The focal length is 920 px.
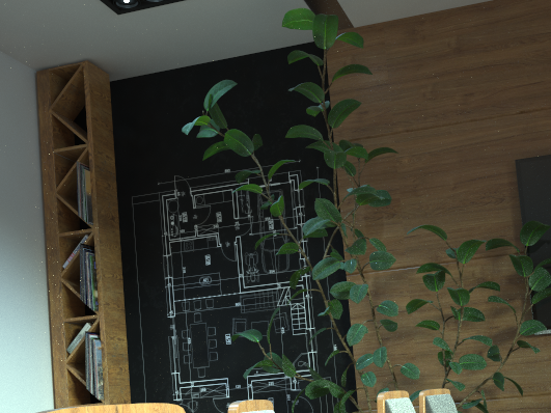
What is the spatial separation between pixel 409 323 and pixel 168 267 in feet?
6.18

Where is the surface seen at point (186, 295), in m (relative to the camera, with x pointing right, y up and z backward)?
(-0.66, -0.66, -6.79)

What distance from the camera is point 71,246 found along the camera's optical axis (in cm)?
679

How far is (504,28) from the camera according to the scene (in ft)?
20.7

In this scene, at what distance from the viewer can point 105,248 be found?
661 cm

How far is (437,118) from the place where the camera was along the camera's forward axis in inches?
249

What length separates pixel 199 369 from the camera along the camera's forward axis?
21.8 feet

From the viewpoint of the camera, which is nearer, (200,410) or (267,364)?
(267,364)

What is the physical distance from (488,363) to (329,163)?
189cm

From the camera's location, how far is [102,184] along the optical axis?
6725 millimetres

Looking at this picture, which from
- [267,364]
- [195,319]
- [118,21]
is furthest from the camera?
[195,319]

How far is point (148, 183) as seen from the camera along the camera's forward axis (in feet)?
23.1

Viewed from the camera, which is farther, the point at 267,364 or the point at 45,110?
the point at 45,110

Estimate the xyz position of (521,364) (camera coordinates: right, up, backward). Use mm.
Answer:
(1600, -1024, -5847)

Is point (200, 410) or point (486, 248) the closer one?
point (486, 248)

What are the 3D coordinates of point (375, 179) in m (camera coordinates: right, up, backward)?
(0.69, 0.19, -6.39)

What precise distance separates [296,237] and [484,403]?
5.87ft

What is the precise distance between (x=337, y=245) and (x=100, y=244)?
1.67m

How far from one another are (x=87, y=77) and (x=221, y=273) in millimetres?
1694

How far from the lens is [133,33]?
255 inches

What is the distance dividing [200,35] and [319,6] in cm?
88

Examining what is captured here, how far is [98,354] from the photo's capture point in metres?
6.33

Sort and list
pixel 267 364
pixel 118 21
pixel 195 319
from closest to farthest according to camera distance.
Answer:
pixel 267 364, pixel 118 21, pixel 195 319
